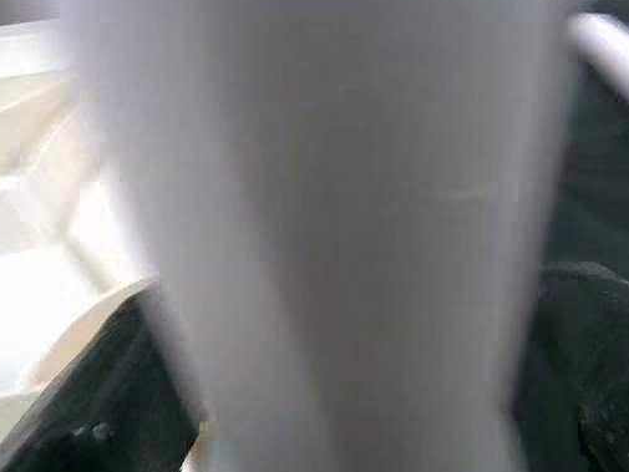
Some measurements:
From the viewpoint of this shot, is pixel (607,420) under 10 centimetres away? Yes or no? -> Yes
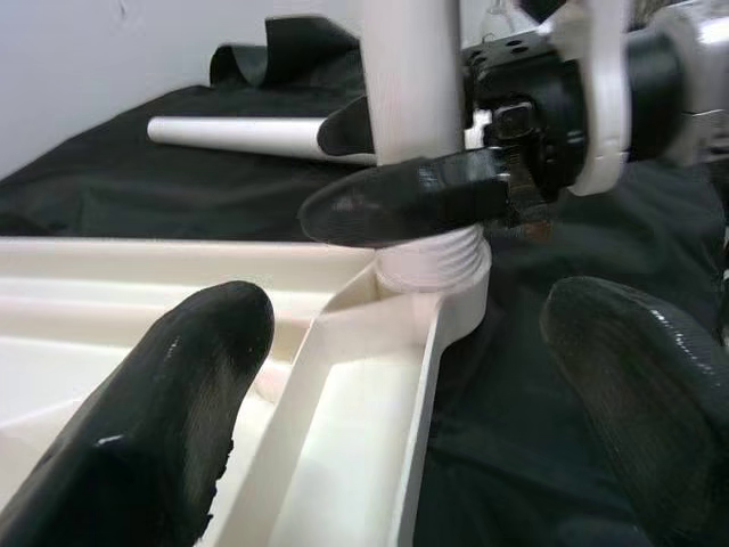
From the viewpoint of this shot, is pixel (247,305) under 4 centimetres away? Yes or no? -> No
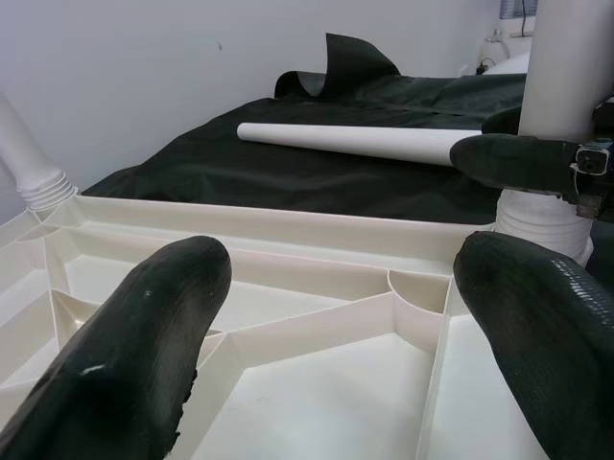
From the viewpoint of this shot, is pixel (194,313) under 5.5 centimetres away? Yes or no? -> No
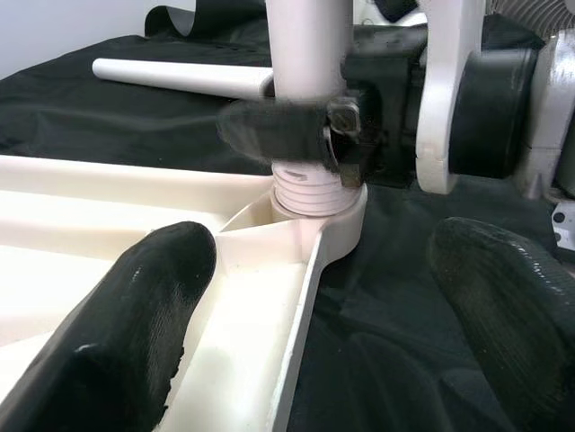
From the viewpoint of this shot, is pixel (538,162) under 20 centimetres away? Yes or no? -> Yes
